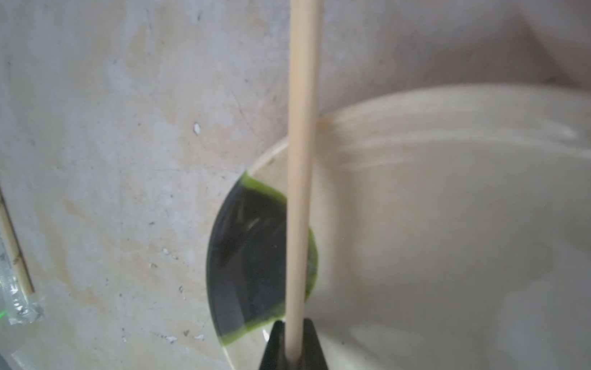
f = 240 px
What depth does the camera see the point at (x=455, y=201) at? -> Approx. 71 mm.
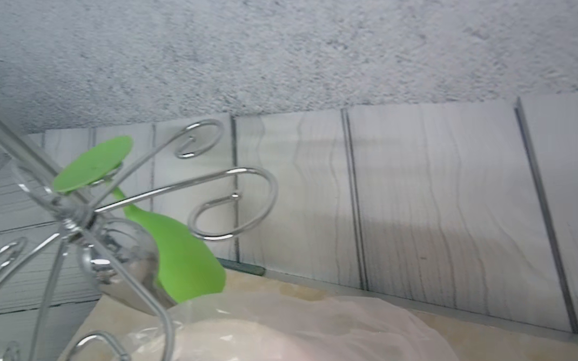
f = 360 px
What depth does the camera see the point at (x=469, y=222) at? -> Approx. 309 mm.
